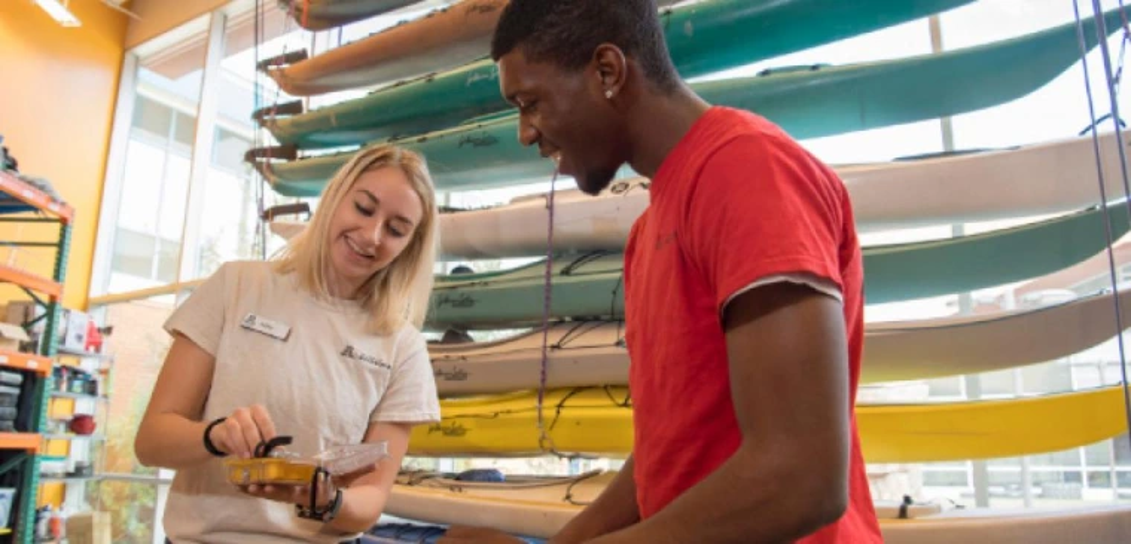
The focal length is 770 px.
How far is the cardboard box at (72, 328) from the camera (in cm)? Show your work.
Edge pixels: (75, 309), (75, 353)
True span ≈ 21.5 cm
Span in the image = 353 - 309 = 44 px
Depth = focal length × true span / span in the image = 770 × 21.5 / 44 = 376.2 cm
